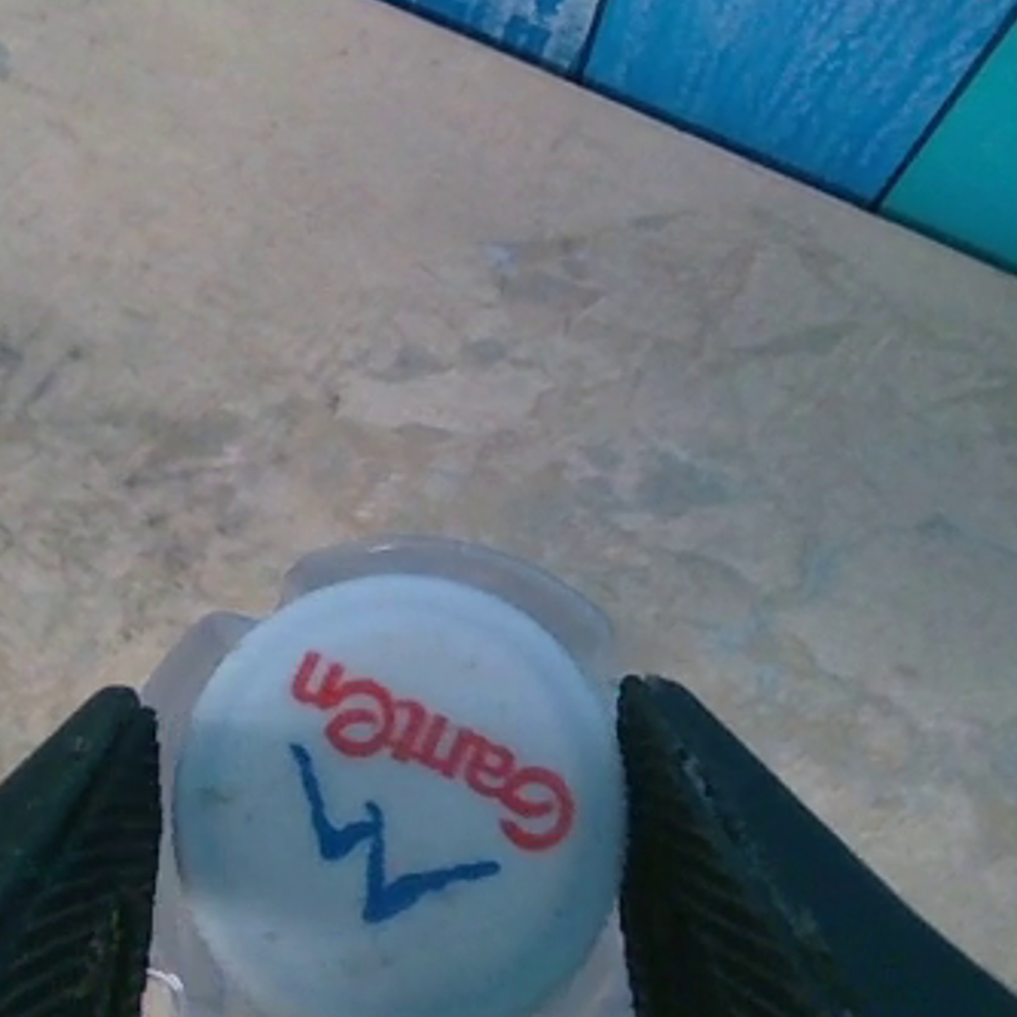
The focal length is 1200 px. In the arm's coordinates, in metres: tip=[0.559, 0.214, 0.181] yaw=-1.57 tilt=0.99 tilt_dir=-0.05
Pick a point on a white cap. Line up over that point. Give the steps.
White cap: pixel (401, 820)
Spot straight below the gripper: (388, 745)
Gap right in the image ~ 0.000 m
Gap up in the image ~ -0.006 m
Image right, in the arm's axes = (cos(yaw), sin(yaw)) = (cos(-1.57), sin(-1.57)) = (0.001, -1.000)
Image up, in the arm's axes = (-sin(yaw), cos(yaw)) = (1.000, 0.001)
Move = gap right * image right + gap up * image up = 0.000 * (0.001, -1.000) + (-0.006) * (1.000, 0.001) = (-0.006, 0.000) m
New position = tip + move = (0.559, 0.214) + (-0.006, 0.000) = (0.553, 0.214) m
Length of the move = sqrt((-0.006)**2 + 0.000**2) = 0.006 m
Lined up before the move (within 0.02 m)? 0.006 < 0.02, so yes
